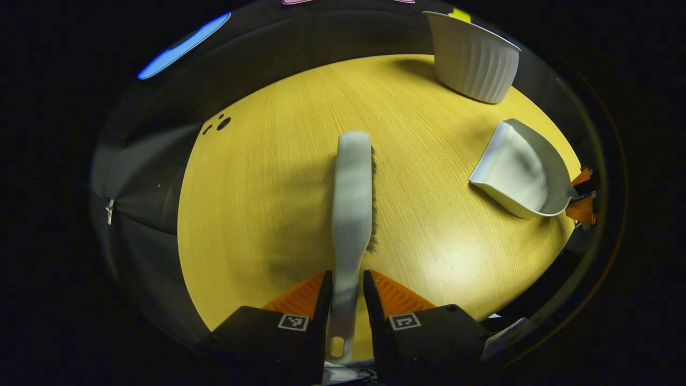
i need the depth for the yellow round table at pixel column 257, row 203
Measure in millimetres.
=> Somewhere near 232 millimeters.
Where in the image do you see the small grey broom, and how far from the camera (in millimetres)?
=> column 351, row 193, 146 millimeters
